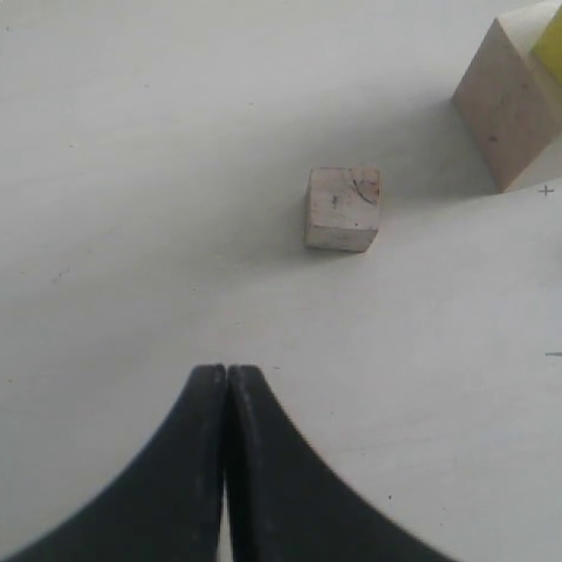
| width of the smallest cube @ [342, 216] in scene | 0.041 meters. |
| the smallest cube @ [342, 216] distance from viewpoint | 0.336 meters. |
